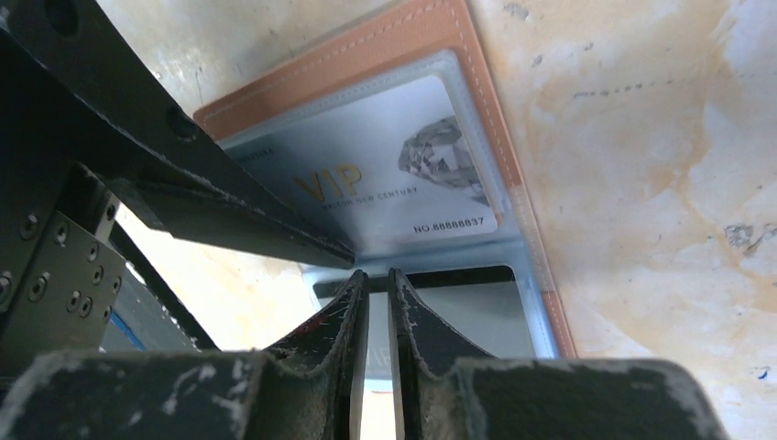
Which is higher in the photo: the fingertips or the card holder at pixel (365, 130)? the card holder at pixel (365, 130)
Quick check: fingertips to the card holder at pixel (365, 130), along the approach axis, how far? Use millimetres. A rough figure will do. 16 mm
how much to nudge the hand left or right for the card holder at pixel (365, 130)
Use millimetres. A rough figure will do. left 3 mm
